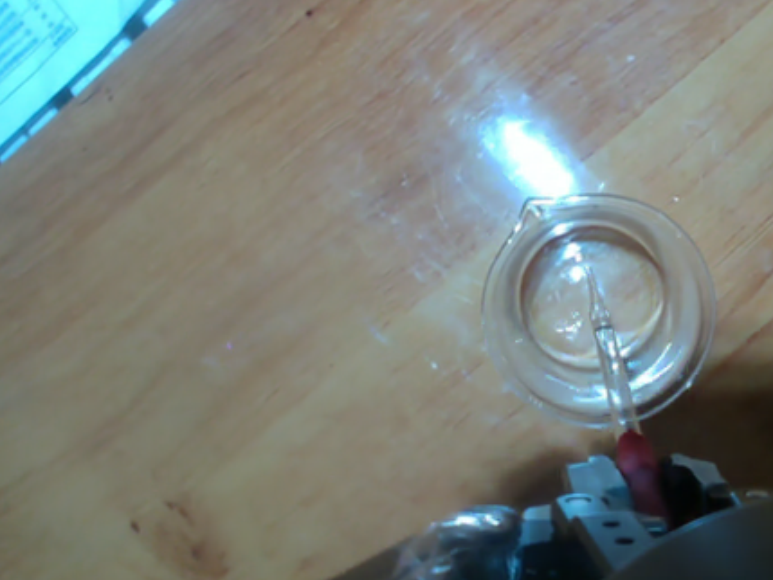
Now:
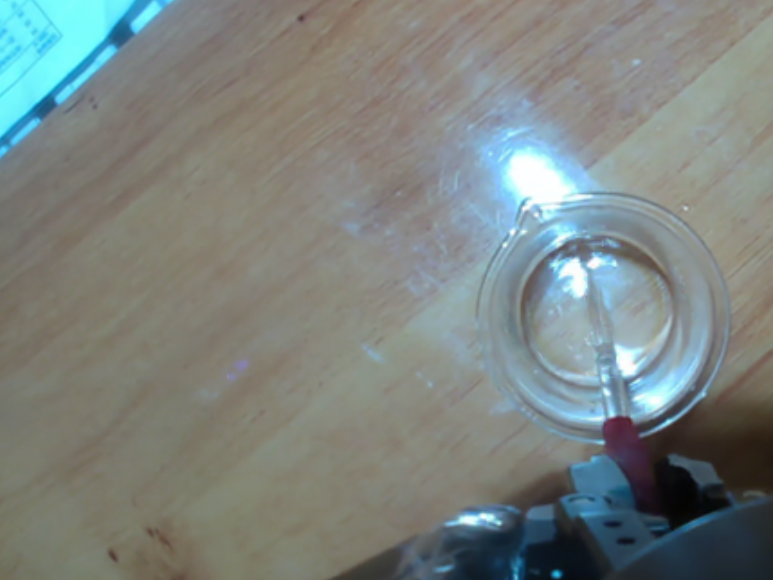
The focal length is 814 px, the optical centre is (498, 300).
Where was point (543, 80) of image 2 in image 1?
[542, 75]
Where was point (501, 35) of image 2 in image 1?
[502, 31]
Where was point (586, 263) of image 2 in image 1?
[582, 251]
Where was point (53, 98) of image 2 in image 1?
[69, 89]
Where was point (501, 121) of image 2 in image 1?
[502, 115]
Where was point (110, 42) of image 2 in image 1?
[124, 35]
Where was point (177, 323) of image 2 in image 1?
[193, 306]
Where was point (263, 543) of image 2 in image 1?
[278, 513]
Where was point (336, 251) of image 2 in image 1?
[344, 238]
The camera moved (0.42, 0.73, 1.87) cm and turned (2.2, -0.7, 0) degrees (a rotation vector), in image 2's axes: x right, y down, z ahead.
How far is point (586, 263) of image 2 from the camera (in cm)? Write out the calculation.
Match in image 1: (582, 251)
Lens distortion: small
Corrected for the turn = (582, 251) rotated by (-2.2, 0.7, 0) degrees = (592, 282)
Shift in y = 282 - 263 = 19 px
Pixels from centre = 282 - 300 = -18 px
Depth = (focal length * move down - pixels from centre * move ahead) / shift = (814 * 0.73 - (-18) * 1.87) / 19 = (594.22 - (-33.66)) / 19 = 627.88 / 19 = 33.0 cm
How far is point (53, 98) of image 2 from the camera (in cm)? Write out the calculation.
Match in image 1: (69, 89)
Lens distortion: small
Corrected for the turn = (69, 89) rotated by (-2.2, 0.7, 0) degrees = (85, 123)
Shift in x = 85 - 53 = 32 px
Pixels from centre = 85 - 498 = -413 px
Depth = (focal length * move right - pixels from centre * move ahead) / shift = (814 * 0.42 - (-413) * 1.87) / 32 = (341.88 - (-772.31)) / 32 = 1114.19 / 32 = 34.8 cm
